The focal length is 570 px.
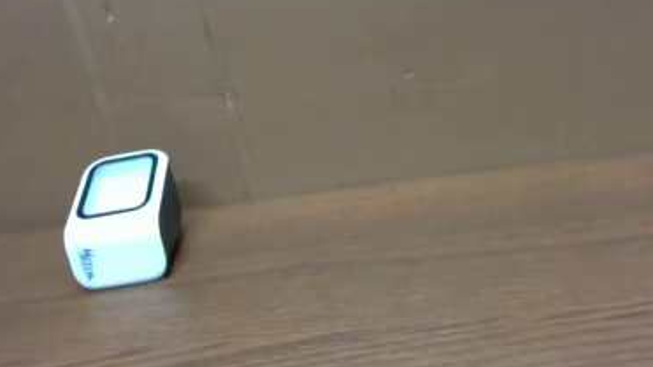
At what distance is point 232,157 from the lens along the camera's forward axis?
2.095ft

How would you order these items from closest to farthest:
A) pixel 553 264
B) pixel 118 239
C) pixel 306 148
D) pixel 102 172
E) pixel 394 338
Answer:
pixel 394 338, pixel 553 264, pixel 118 239, pixel 102 172, pixel 306 148

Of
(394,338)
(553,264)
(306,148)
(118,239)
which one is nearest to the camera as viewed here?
(394,338)

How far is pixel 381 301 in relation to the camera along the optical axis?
431 millimetres

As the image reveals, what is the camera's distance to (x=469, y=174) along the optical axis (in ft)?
2.01

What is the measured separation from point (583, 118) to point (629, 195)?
0.339ft

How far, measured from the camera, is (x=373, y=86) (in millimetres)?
590

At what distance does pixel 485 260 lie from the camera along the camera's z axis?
0.46 m

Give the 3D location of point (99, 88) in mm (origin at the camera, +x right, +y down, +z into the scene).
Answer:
(-248, -103, 623)

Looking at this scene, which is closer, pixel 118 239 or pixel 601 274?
pixel 601 274

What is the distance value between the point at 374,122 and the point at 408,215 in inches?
4.41

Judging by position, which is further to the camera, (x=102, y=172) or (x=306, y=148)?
(x=306, y=148)

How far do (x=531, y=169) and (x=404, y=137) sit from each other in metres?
0.14

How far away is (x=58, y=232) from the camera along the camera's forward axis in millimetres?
667

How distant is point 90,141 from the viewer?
0.65m

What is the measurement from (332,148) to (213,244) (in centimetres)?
16.5

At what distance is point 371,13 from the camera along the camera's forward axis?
56.2cm

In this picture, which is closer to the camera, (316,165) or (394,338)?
(394,338)

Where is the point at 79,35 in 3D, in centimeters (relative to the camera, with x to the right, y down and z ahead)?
(-25.9, -15.4, 60.2)

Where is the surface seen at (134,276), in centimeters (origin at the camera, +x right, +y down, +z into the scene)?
(-17.6, 8.5, 51.6)

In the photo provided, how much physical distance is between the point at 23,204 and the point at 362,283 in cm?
46.7

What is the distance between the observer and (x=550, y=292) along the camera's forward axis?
40.4 centimetres

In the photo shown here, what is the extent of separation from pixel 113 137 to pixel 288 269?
0.28 metres
